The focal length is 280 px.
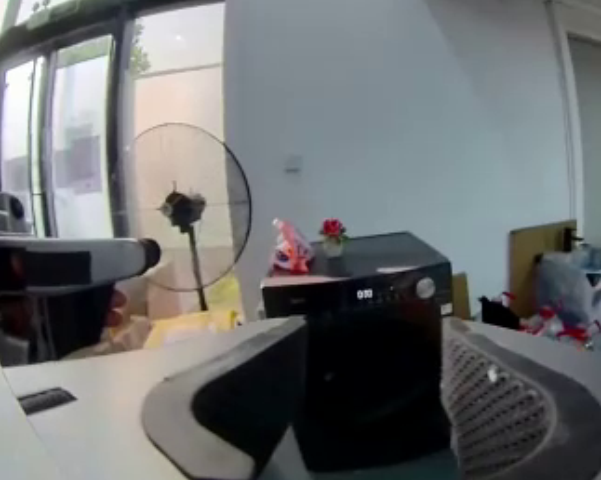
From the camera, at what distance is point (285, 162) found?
5.066 feet

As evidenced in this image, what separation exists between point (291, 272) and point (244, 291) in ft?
2.762

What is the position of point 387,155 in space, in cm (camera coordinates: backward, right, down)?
(-148.1, 48.9, -47.6)

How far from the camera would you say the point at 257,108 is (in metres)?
1.487

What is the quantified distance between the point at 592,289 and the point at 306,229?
1.663 m

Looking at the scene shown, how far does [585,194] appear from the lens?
5.064 feet

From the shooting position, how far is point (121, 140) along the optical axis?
6.393 ft

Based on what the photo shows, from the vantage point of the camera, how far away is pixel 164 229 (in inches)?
59.53

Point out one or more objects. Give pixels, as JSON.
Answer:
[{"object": "machine", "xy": [365, 345]}]

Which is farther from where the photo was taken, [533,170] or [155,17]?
[155,17]

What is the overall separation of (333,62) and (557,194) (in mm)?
1788

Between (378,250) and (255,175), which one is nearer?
(378,250)

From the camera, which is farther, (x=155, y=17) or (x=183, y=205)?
(x=155, y=17)

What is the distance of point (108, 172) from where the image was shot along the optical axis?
1.959 m

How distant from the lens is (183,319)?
1.443 metres

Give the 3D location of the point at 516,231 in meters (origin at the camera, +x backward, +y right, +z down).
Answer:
(-1.492, 1.383, -0.003)

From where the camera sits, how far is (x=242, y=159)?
1.556 m

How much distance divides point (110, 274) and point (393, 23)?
72.18 inches
